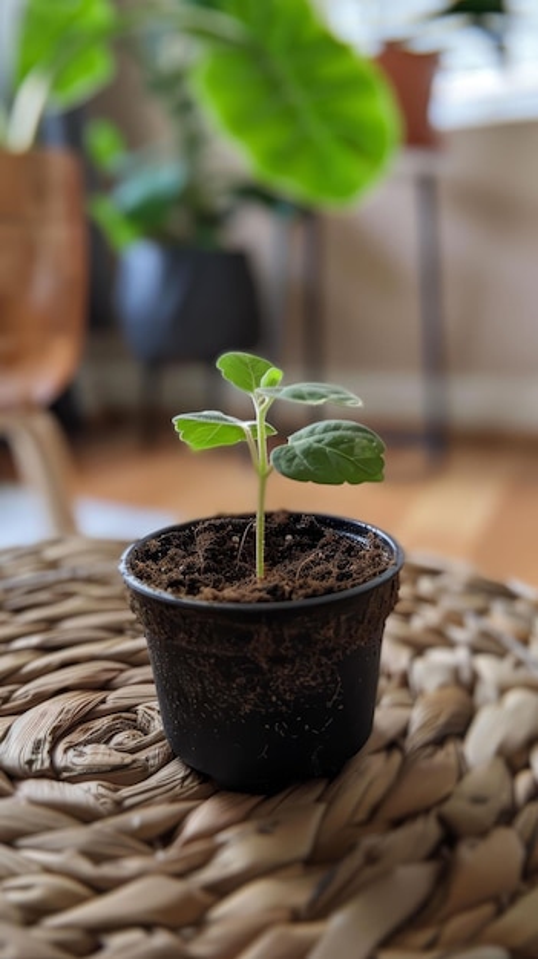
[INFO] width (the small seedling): 6.6 centimetres
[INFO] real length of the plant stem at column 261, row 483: 5.7 centimetres
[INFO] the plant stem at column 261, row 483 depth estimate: 41.3 centimetres
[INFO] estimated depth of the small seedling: 39.7 centimetres
